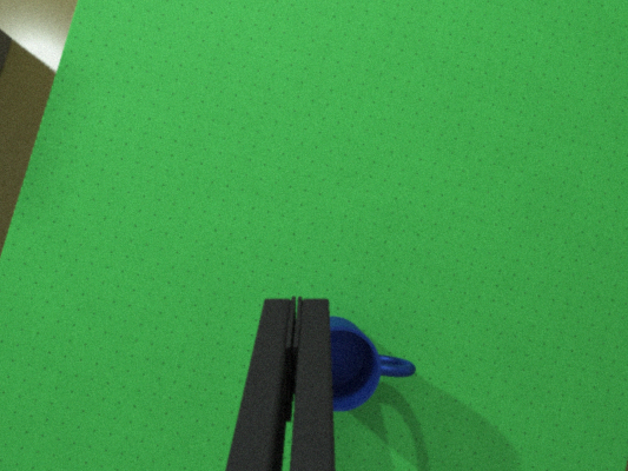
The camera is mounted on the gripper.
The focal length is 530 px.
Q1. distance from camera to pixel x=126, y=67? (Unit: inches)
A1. About 20.3in.

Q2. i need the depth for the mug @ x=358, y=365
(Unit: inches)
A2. About 19.8in.

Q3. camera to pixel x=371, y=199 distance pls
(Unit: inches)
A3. About 20.3in.

